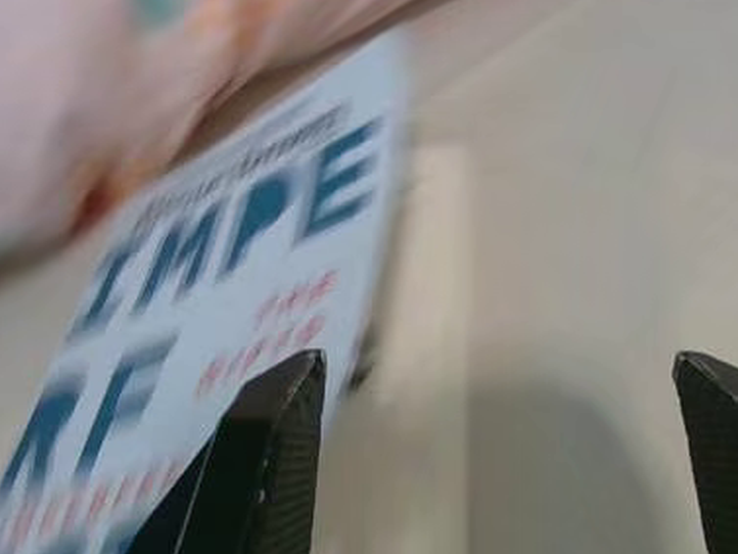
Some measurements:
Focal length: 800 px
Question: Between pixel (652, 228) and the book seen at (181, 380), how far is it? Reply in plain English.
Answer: The book seen at (181, 380) and pixel (652, 228) are 6.3 inches apart.

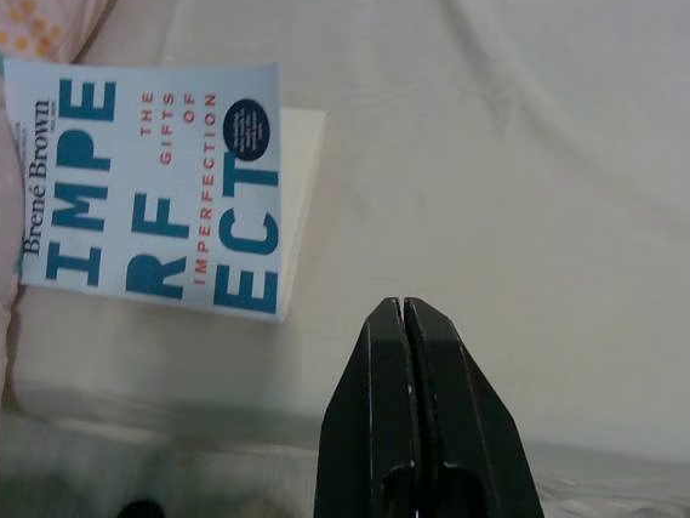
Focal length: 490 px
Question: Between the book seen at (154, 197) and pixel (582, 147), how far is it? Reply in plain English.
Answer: Pixel (582, 147) and the book seen at (154, 197) are 11.4 inches apart.

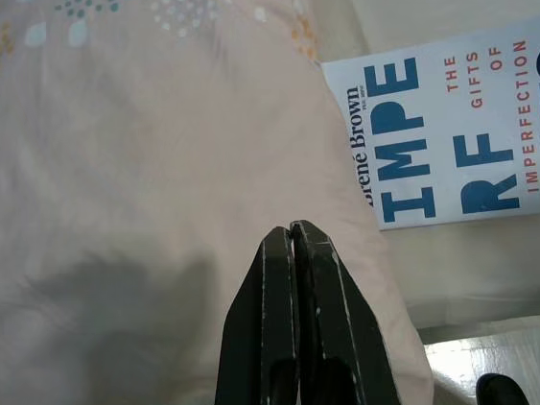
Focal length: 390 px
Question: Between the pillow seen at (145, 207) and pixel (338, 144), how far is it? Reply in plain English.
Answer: Pixel (338, 144) and the pillow seen at (145, 207) are 5.8 inches apart.

